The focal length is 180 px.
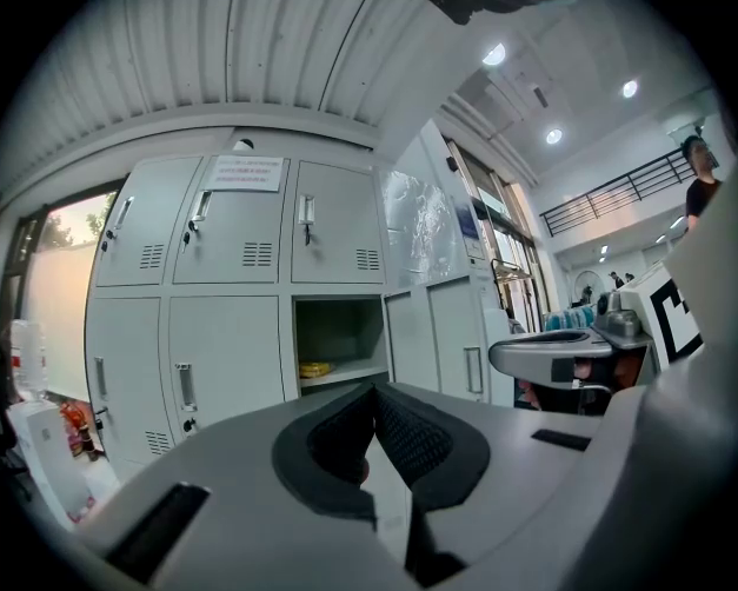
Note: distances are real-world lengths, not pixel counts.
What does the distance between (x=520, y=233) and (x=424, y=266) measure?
422.8cm

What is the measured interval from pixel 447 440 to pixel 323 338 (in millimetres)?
768

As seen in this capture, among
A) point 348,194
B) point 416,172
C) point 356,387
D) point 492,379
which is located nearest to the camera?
point 356,387

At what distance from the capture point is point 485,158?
3.212 metres

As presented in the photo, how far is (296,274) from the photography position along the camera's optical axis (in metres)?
0.402

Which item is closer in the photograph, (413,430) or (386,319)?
(413,430)

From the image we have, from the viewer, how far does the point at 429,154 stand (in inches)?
63.35

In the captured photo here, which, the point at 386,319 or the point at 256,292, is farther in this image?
the point at 386,319

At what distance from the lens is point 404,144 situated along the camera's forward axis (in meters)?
1.155

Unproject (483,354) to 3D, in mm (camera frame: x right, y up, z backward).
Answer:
(212, -111, -288)

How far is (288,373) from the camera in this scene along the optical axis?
35.1 cm

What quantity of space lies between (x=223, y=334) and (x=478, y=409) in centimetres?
43.4

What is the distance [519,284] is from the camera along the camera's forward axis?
2487mm

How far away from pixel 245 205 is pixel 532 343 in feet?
1.937

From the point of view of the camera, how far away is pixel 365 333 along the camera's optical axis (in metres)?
0.731

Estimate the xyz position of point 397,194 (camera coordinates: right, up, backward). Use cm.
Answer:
(11.7, 42.0, -67.8)

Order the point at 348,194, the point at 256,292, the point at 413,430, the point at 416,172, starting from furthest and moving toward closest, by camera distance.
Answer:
the point at 416,172
the point at 348,194
the point at 256,292
the point at 413,430

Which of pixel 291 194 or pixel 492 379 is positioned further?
pixel 291 194

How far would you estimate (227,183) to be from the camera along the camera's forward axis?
358 millimetres

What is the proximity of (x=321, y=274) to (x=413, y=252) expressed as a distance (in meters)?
0.373

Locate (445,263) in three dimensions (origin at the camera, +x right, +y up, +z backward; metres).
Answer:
(0.323, 0.137, -0.710)

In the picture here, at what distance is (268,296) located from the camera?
36.8 centimetres

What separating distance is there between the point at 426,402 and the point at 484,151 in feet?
17.153
